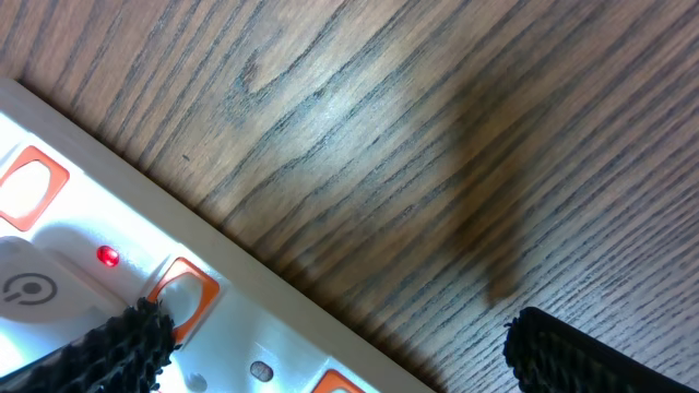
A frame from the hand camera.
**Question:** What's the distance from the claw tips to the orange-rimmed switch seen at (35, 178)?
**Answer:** 9.7 centimetres

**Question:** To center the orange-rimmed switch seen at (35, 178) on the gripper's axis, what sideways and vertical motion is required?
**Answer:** left 8.8 centimetres and up 3.4 centimetres

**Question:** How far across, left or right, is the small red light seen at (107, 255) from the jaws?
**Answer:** left 6.7 centimetres

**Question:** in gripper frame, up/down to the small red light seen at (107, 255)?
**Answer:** up 1.4 centimetres

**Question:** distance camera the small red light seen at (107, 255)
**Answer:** 9.9 centimetres

